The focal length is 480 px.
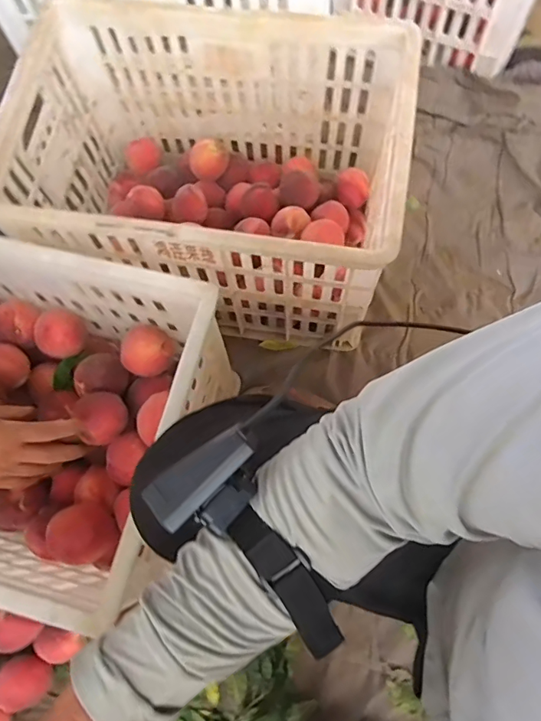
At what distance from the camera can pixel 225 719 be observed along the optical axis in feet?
2.039

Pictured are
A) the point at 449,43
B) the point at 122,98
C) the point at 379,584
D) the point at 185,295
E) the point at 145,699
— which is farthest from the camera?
the point at 449,43

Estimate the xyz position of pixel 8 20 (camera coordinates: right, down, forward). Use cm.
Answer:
(-38.6, -50.2, 72.0)

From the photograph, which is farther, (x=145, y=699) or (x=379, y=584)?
(x=379, y=584)

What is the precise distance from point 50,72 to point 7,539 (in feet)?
2.120

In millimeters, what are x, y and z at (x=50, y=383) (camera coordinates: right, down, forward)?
(-307, 33, 662)

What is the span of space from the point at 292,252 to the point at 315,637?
39.4cm

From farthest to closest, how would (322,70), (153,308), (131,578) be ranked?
(322,70) > (153,308) > (131,578)

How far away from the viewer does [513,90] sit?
0.855m

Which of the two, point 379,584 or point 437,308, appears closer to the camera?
point 379,584

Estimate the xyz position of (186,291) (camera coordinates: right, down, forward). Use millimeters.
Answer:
(-90, -74, 515)

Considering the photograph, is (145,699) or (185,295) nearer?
(145,699)

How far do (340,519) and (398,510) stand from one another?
33mm

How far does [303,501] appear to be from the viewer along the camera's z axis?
0.835 feet

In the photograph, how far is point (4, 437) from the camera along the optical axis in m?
0.488

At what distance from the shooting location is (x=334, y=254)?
0.531 m

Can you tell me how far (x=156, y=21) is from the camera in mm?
659

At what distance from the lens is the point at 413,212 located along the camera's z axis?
2.865ft

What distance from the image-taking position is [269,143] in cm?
83.7

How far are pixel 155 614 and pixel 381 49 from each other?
69.7 centimetres

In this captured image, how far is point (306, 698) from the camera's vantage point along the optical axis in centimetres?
62.1

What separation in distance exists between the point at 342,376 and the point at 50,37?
62.9 cm

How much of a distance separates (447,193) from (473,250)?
0.416ft
